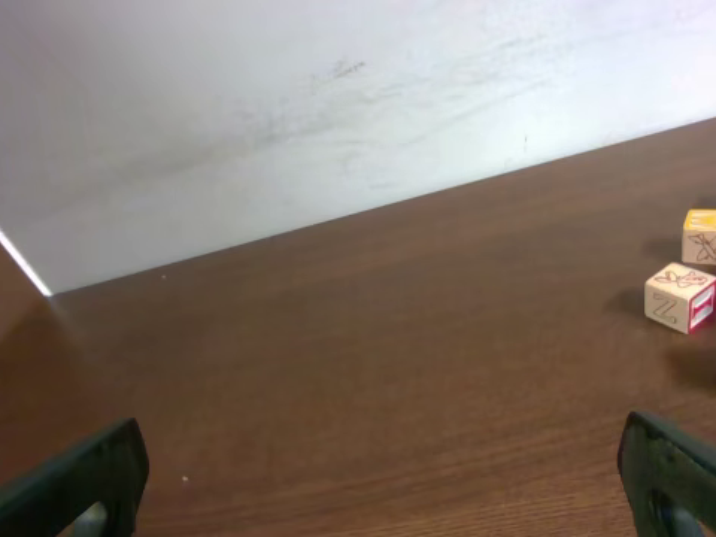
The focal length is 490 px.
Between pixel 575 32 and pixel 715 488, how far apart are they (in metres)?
0.581

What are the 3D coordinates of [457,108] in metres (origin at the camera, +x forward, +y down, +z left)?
(0.577, -0.194, -0.120)

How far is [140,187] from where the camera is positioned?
2.148 feet

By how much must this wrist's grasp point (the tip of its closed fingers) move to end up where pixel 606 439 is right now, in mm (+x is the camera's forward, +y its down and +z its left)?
(166, 62, -134)

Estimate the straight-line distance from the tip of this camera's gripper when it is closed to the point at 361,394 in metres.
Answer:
0.267

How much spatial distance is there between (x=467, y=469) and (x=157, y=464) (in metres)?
0.229

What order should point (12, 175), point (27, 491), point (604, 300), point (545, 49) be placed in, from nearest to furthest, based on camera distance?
point (27, 491)
point (604, 300)
point (545, 49)
point (12, 175)

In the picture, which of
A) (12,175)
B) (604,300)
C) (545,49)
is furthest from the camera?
(12,175)

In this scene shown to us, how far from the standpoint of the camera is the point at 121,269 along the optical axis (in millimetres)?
724

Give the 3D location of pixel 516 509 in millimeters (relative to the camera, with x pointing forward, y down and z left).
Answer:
(246, 126, -83)

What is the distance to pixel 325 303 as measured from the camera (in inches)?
18.91

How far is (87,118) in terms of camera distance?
2.007 ft

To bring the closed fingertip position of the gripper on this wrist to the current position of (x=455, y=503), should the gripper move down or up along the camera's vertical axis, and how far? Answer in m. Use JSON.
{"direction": "down", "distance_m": 0.094}

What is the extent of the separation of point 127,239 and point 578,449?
0.638 metres

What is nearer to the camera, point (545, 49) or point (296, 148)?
point (545, 49)

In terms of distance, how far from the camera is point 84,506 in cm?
7.8

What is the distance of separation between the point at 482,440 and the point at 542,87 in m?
0.442

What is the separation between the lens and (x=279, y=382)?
39.9 cm

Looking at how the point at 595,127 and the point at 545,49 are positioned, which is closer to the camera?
the point at 545,49

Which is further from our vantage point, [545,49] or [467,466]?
[545,49]

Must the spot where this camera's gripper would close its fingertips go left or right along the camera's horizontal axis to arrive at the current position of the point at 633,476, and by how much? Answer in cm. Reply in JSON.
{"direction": "right", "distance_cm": 4.6}

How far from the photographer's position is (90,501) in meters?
0.079

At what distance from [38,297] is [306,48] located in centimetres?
53.7

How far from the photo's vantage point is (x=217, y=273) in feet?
2.036

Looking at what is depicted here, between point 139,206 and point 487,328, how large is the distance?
510 mm

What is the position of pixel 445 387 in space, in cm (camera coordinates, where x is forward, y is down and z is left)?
(33.5, 8.3, -6.1)

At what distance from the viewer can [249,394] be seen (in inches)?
15.67
